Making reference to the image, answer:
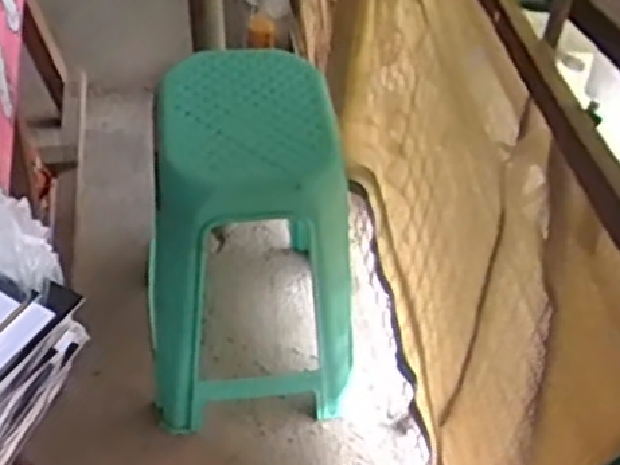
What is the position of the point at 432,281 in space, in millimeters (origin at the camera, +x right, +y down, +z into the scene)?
(218, 88, 1528)

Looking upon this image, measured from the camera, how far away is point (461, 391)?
1.344 meters

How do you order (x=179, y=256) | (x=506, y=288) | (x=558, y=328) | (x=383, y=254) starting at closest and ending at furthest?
(x=558, y=328) → (x=506, y=288) → (x=179, y=256) → (x=383, y=254)

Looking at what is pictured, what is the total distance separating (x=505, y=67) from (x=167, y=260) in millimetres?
684

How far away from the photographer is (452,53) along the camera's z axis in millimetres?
1269

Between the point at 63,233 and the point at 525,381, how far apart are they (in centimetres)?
102.1

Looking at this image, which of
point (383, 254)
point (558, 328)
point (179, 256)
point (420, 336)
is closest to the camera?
point (558, 328)

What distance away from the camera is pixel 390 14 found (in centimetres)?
163.2

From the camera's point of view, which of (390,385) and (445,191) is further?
(390,385)

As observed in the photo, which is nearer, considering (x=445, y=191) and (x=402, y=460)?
(x=445, y=191)

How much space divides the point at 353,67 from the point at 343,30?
8.6 centimetres

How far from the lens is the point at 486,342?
1232 mm

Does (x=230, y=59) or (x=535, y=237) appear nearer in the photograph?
(x=535, y=237)

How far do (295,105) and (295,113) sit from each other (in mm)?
20

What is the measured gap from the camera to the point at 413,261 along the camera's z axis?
1.637 meters

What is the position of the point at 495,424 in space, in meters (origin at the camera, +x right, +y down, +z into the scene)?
(0.265, 0.274, 1.220)

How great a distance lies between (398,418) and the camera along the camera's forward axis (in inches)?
69.37

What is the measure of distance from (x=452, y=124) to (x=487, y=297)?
29.4 centimetres

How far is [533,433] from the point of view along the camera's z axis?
1093mm

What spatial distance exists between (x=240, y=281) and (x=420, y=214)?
0.545 metres

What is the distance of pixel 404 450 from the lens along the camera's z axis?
5.685 ft

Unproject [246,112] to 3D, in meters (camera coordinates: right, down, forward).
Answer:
(-0.100, -0.191, 1.366)

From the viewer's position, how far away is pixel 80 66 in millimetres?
2222
